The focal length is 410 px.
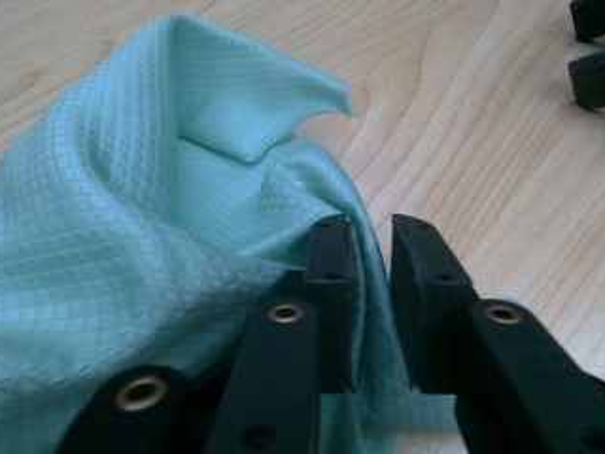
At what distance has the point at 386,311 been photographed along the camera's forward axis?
0.092 m

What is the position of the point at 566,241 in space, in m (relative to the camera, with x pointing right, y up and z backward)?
(0.098, -0.005, -0.145)

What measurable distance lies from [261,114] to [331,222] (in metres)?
0.065

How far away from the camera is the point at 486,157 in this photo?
0.165 m

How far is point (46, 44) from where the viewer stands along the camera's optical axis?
0.189m

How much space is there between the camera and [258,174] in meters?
0.145

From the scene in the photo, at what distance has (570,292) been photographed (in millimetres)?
134

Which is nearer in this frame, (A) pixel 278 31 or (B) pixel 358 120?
(B) pixel 358 120

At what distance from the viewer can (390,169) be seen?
0.523ft

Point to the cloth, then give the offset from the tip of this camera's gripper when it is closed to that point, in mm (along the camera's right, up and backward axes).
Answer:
(118, 218), offset (-54, 9, 28)

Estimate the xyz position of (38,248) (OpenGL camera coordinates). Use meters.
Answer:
(-0.053, -0.004, -0.086)

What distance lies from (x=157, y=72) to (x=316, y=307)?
83 millimetres

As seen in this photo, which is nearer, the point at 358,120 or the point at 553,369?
the point at 553,369

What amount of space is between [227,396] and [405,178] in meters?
0.122

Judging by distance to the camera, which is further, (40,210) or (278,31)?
(278,31)

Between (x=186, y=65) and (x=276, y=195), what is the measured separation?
59 millimetres

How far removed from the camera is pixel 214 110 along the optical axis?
0.484 feet

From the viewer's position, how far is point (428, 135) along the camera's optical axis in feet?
0.559
